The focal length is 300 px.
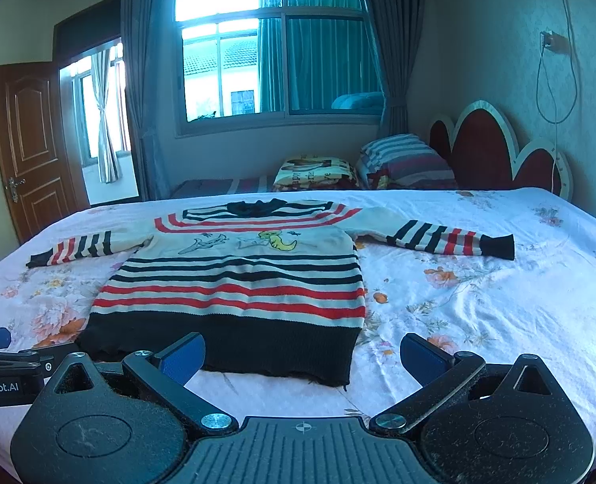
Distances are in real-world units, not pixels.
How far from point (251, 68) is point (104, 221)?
1.875 m

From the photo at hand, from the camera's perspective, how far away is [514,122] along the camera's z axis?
1207 mm

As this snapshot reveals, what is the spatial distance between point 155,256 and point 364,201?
54.3 centimetres

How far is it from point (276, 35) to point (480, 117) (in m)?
1.612

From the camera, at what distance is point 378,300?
15.80 inches

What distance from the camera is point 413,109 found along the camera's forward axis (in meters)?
2.047

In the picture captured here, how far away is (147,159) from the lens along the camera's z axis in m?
1.962

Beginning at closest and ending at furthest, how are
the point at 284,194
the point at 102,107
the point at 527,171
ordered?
the point at 284,194 → the point at 527,171 → the point at 102,107

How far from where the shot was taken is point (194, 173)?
218.1 centimetres

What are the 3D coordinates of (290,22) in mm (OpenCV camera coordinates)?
(-68, -1744, 1869)

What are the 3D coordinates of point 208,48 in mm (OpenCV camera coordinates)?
(-719, -1574, 1938)

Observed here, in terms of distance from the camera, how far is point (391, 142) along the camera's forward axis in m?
1.857

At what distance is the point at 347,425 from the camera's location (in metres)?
0.053

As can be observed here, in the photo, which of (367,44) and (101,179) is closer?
(367,44)

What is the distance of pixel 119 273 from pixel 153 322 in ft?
0.595

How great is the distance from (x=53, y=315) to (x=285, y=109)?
211.7 centimetres

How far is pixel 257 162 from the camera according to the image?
7.210ft

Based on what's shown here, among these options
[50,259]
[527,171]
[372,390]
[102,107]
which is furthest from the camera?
[102,107]

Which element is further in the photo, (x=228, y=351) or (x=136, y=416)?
(x=228, y=351)

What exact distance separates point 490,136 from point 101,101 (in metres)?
4.334

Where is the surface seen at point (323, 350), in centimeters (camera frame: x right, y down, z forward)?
(2.8, 12.0, 31.1)

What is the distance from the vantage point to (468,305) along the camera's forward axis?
37.0 centimetres

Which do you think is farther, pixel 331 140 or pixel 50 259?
pixel 331 140
